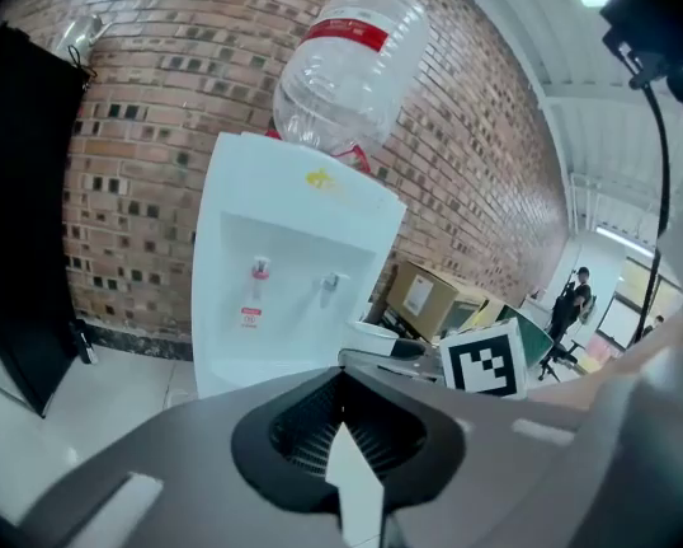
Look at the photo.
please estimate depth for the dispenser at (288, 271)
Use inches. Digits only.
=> 10.9
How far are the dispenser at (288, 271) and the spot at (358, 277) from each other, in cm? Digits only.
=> 11.7
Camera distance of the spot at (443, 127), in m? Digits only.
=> 0.682
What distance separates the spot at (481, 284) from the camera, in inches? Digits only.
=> 53.0
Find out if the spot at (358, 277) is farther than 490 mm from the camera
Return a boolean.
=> false
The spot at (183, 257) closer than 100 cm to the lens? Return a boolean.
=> true
